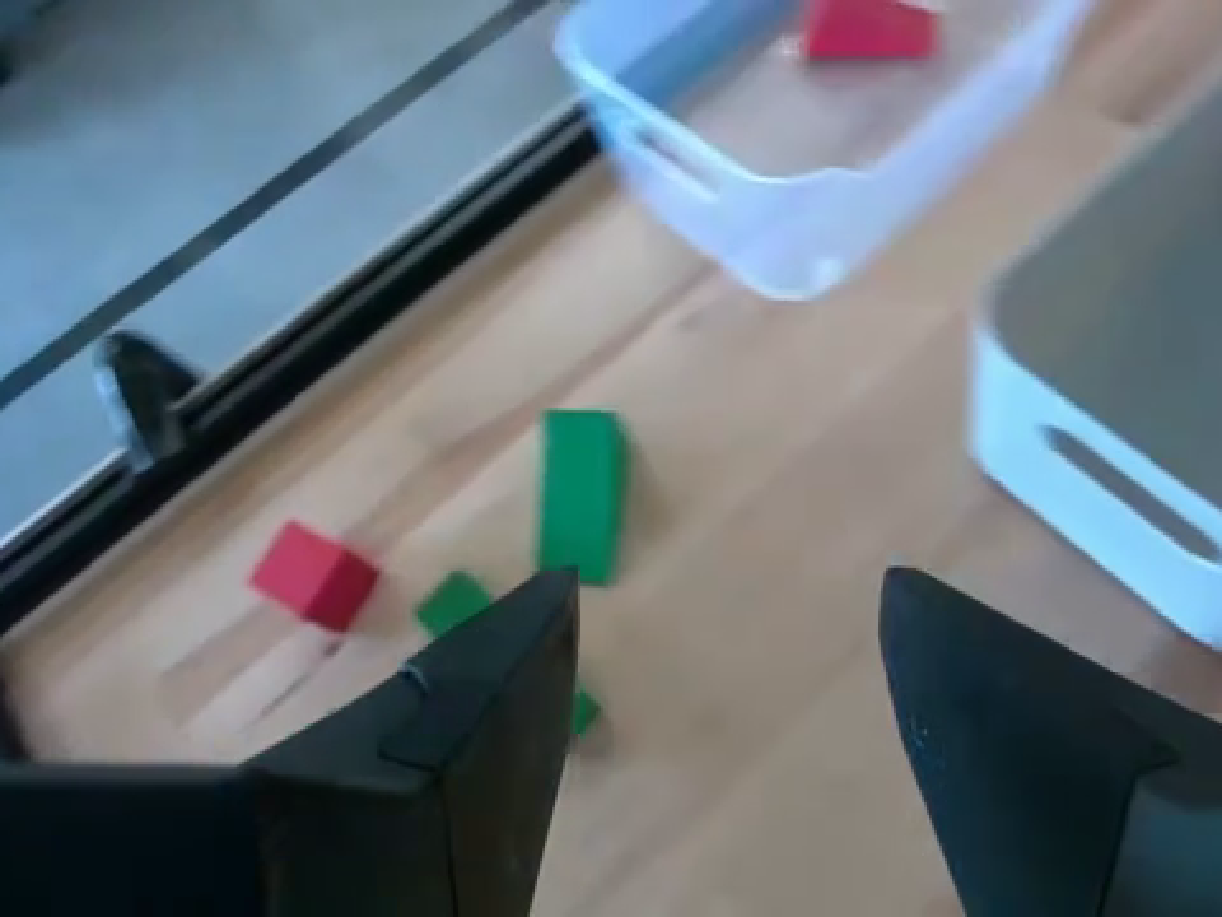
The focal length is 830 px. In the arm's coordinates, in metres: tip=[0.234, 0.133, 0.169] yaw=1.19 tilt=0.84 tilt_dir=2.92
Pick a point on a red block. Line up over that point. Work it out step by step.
Red block: pixel (314, 576)
Spot straight below the gripper: (801, 780)
Offset right in the picture ~ -0.172 m
Offset up in the picture ~ 0.071 m
Picture right, in the arm's axes = (cos(yaw), sin(yaw)) = (cos(1.19), sin(1.19)) = (0.372, 0.928)
Picture up, in the arm's axes = (-sin(yaw), cos(yaw)) = (-0.928, 0.372)
Move = offset right * picture right + offset up * picture up = -0.172 * (0.372, 0.928) + 0.071 * (-0.928, 0.372) = (-0.130, -0.133) m
New position = tip + move = (0.234, 0.133) + (-0.130, -0.133) = (0.104, 0.000) m
Length of the move = sqrt((-0.130)**2 + (-0.133)**2) = 0.186 m
Already lined up (within 0.02 m)? 0.186 >= 0.02, so no
